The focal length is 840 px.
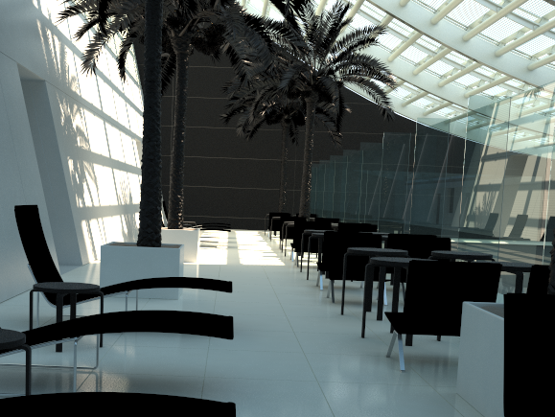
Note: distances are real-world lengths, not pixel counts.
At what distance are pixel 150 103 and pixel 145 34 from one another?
871 mm

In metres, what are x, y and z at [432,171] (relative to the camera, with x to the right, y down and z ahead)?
(2.41, -0.56, 13.42)

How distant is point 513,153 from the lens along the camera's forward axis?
10.3 meters

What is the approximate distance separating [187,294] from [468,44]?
582 inches

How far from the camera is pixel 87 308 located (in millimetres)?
9259

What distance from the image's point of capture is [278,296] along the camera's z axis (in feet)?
37.0

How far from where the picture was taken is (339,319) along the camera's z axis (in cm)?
930

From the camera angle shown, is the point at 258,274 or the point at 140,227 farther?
the point at 258,274

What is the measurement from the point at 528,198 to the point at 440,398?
181 inches

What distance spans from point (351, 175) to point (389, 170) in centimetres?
567

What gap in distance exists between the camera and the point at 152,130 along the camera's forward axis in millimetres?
10906

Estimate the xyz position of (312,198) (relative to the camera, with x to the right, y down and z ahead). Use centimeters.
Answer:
(125, -31, 3043)

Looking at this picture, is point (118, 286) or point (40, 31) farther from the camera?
point (40, 31)

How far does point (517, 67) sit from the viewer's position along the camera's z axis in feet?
76.6

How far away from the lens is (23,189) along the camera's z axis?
37.7ft

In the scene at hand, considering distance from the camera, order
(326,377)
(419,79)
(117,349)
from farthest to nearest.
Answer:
1. (419,79)
2. (117,349)
3. (326,377)

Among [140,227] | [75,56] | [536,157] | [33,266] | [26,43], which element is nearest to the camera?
[33,266]

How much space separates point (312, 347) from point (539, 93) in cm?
420

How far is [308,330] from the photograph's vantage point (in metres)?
8.41

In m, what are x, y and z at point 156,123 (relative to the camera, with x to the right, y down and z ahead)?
(-1.57, -1.09, 10.94)

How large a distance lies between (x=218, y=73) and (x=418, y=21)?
13850 millimetres

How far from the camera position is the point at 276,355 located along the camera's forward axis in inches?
273

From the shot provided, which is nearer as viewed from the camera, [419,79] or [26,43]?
[26,43]
